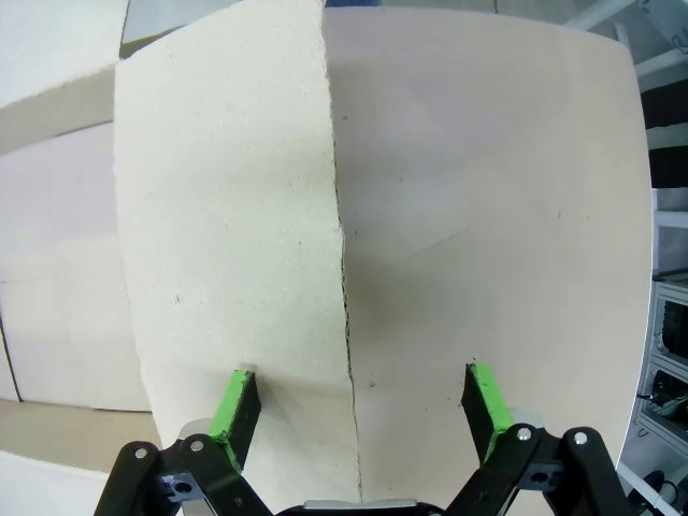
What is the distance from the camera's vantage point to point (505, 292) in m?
0.306

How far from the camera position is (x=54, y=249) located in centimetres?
27.6

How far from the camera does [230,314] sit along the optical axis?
15.6 cm

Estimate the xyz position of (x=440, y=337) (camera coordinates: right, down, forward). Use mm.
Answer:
(78, 56, 308)

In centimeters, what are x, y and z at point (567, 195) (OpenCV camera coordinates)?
(19.4, -6.4, 29.7)

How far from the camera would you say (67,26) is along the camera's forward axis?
0.555ft

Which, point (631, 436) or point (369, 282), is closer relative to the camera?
point (369, 282)

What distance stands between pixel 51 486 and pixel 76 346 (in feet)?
0.432

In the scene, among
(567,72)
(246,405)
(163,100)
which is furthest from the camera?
(567,72)

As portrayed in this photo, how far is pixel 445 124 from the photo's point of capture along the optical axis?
284 mm

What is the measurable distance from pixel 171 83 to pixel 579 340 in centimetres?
37.5

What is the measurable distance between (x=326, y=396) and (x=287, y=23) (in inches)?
5.84

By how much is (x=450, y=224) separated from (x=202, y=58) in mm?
217

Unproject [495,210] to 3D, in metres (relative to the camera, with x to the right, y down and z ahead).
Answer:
(0.121, -0.047, 0.295)

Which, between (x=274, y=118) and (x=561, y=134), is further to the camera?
(x=561, y=134)

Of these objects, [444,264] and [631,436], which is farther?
[631,436]

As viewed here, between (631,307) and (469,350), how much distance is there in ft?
0.615

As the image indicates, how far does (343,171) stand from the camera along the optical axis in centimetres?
28.5

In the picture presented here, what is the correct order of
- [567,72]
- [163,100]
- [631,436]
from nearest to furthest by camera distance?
[163,100] → [567,72] → [631,436]

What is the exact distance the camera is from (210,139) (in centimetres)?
14.6

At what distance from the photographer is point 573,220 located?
30.0 cm

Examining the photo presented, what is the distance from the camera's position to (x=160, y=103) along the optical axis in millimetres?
151

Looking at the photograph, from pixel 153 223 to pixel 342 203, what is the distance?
0.156 metres
